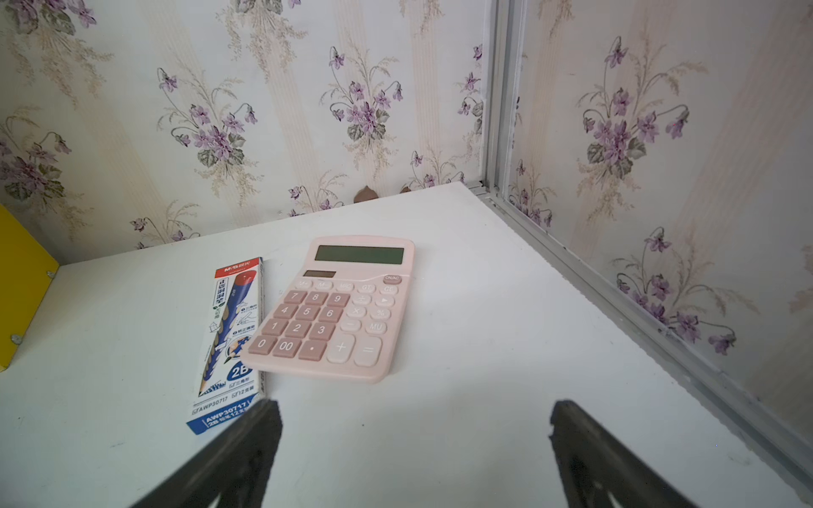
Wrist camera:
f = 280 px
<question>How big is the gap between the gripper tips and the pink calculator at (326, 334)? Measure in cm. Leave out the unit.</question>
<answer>14.9</answer>
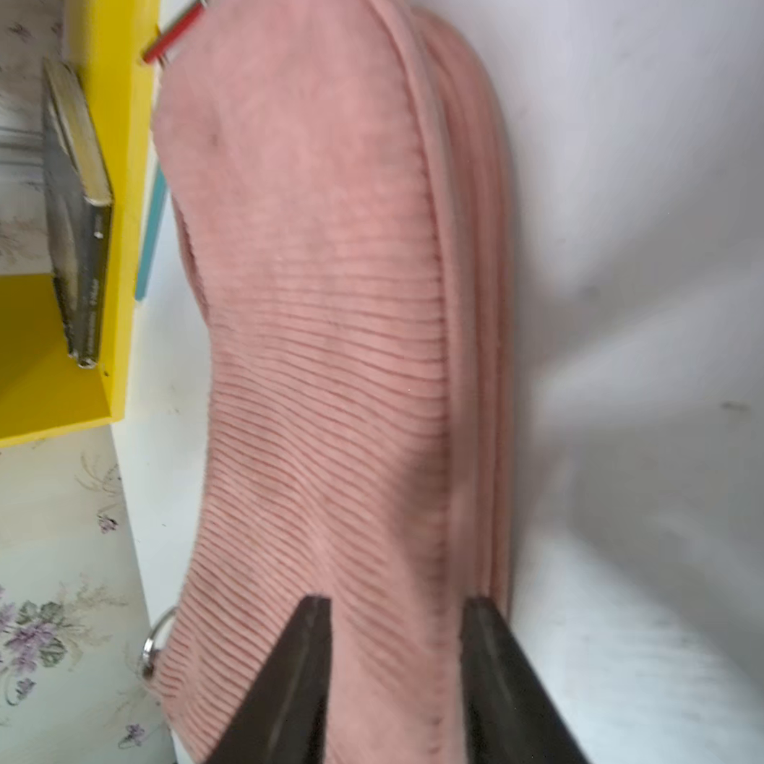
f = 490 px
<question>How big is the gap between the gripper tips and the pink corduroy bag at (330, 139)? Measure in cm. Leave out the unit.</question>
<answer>9.5</answer>
